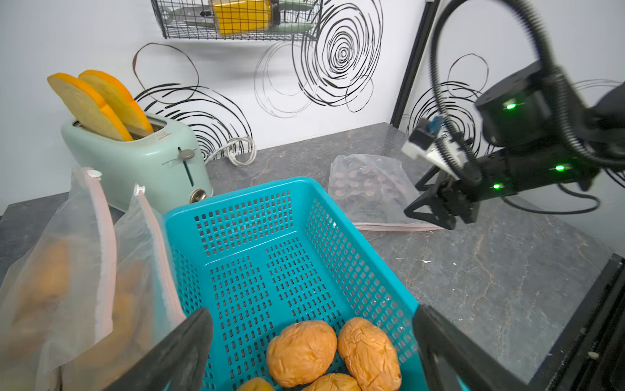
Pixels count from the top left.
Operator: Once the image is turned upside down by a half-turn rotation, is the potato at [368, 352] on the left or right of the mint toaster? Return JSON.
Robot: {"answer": "left"}
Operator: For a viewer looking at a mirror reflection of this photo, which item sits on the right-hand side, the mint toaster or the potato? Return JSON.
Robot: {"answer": "the mint toaster"}
